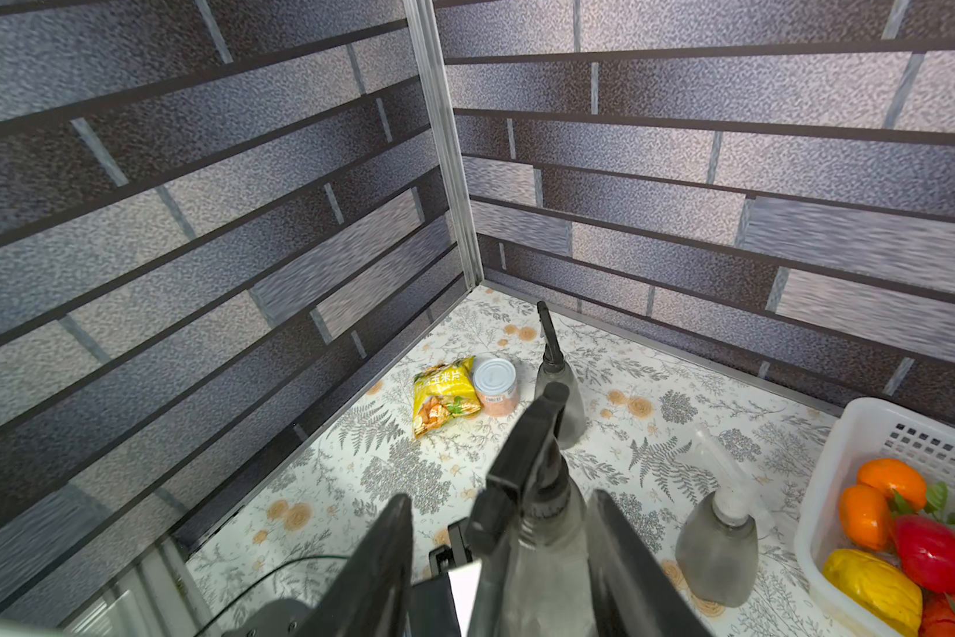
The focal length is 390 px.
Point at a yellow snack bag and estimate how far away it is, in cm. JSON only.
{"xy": [445, 398], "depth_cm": 67.9}
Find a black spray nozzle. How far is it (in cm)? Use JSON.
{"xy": [554, 357], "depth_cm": 54.4}
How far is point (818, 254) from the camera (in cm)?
55.0
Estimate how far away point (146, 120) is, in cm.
45.6
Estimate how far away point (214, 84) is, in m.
0.499
